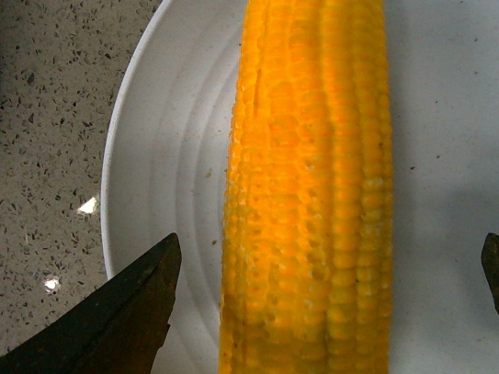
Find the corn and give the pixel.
(312,147)
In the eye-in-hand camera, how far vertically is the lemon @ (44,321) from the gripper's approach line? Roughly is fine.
Not in this picture.
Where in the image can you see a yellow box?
Not in view.
